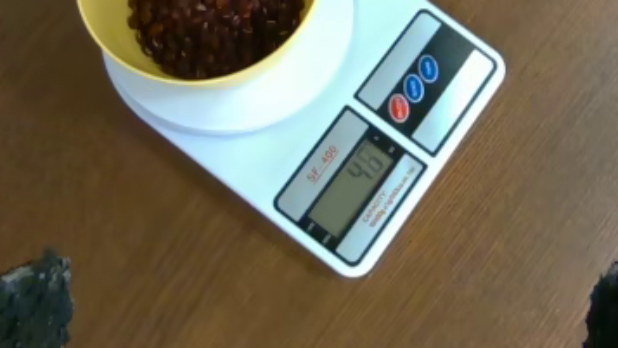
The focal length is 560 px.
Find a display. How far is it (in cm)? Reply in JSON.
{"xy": [362, 174], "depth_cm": 30.6}
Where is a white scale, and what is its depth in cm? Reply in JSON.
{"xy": [328, 139], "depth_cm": 30.8}
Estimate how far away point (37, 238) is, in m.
0.316
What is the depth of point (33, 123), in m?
0.336
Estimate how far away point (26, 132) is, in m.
0.334
